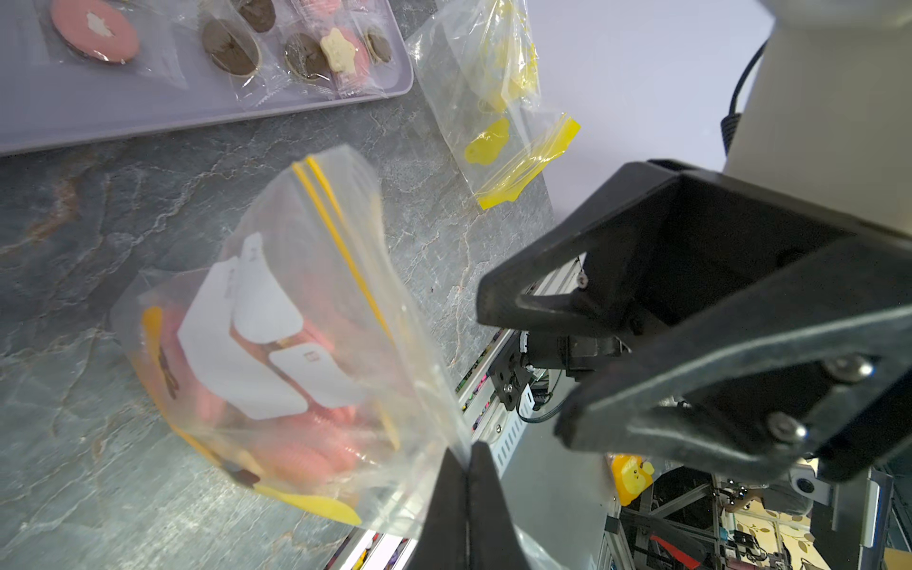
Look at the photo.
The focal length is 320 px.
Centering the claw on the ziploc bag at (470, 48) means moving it 1.1 centimetres right and 14.0 centimetres up.
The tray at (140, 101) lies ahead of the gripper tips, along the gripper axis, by 14.4 centimetres.
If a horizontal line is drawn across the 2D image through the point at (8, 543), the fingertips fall above it.
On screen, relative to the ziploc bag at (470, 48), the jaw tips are lower.
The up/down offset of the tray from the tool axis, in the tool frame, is 9.1 centimetres up.
